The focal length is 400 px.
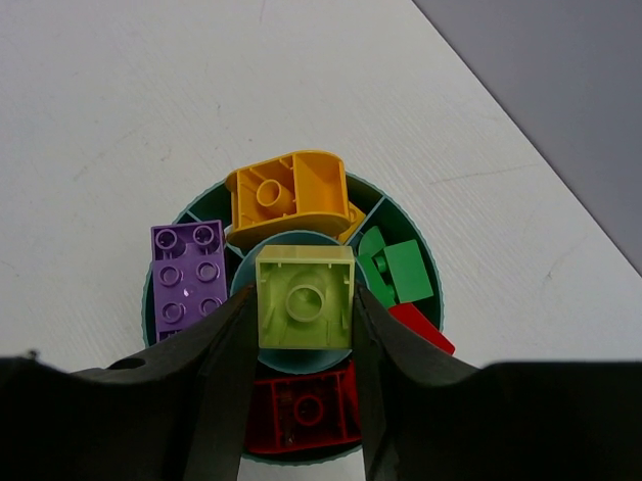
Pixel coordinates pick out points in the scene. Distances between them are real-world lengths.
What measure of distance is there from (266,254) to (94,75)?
271mm

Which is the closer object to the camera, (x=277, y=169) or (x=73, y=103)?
(x=277, y=169)

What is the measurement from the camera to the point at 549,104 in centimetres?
31.0

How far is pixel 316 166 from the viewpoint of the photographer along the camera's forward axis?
189 mm

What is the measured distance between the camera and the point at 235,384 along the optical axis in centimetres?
10.6

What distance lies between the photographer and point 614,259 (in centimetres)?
32.7

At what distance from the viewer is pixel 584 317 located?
0.313 m

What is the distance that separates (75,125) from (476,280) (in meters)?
0.329

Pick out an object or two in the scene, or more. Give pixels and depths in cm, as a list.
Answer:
- lime green lego (304, 295): 13.8 cm
- round teal bowl (292, 459): 18.0 cm
- purple lego (187, 273): 17.7 cm

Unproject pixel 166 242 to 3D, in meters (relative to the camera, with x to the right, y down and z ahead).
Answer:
(-0.070, 0.001, 0.182)

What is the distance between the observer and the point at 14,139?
11.58 inches

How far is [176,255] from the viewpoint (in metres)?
0.182

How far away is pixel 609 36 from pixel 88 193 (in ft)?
1.197

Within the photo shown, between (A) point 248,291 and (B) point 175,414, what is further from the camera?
(A) point 248,291

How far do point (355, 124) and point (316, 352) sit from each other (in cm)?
21.4

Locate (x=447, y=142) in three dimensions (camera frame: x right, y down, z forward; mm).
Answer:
(105, -82, 333)

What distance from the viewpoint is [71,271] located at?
0.279m
